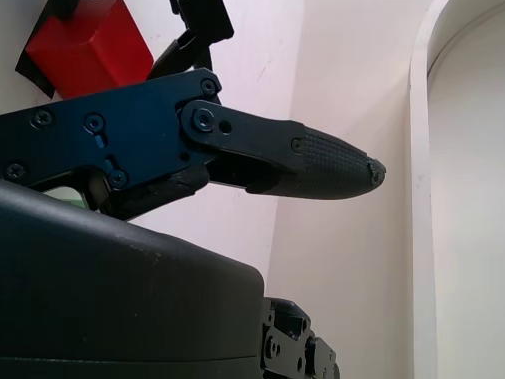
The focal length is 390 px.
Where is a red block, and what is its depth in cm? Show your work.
Position in the image: (95, 52)
Edges: (45, 75), (136, 27)
Apparent size = √((136 - 45)² + (75 - 27)²) = 103 px
Actual size ≈ 6.1 cm
Distance = focal length · actual size / apparent size = 390 · 6.1 / 103 = 23.1 cm
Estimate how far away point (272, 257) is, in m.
0.664
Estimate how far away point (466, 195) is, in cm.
58.8
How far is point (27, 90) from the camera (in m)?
0.227
